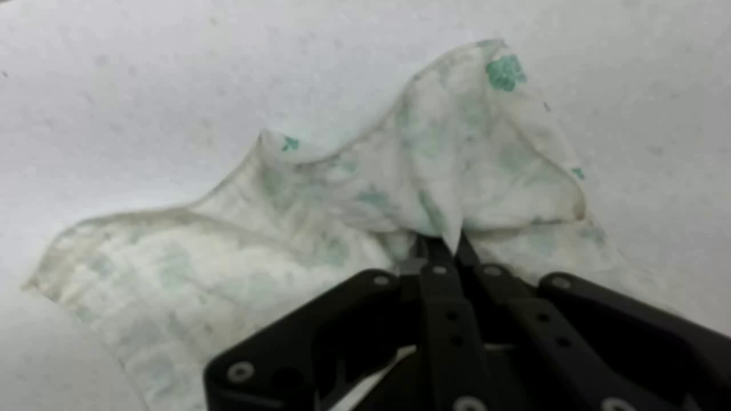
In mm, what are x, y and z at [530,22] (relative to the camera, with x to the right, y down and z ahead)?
(58, -66, 150)

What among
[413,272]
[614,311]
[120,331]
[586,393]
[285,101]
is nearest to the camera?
[586,393]

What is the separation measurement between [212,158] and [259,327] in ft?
0.246

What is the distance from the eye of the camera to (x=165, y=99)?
16.5 centimetres

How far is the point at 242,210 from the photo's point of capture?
0.171m

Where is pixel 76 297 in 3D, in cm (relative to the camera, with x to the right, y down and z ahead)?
(-12.9, 4.0, 18.5)

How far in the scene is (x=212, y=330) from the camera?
18.4 cm

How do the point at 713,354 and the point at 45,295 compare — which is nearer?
the point at 713,354

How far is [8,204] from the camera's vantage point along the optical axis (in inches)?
7.21

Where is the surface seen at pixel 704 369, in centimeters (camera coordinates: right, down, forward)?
(7.2, 3.5, 9.0)

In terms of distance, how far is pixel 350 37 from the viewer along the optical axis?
15.4 cm

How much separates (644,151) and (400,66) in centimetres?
10.0

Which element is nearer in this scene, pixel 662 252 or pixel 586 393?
pixel 586 393

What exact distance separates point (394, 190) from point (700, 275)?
5.29 inches

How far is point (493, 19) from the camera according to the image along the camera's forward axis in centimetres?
15.0

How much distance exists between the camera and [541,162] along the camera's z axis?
0.154m

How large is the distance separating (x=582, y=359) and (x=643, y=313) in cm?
3.7

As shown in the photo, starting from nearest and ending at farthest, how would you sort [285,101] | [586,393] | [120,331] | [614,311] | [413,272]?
[586,393], [614,311], [413,272], [285,101], [120,331]

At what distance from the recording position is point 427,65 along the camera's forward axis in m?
0.156

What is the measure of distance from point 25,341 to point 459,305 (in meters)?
0.222

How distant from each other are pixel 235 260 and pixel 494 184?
0.356 ft

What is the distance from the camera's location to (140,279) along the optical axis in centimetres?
18.1
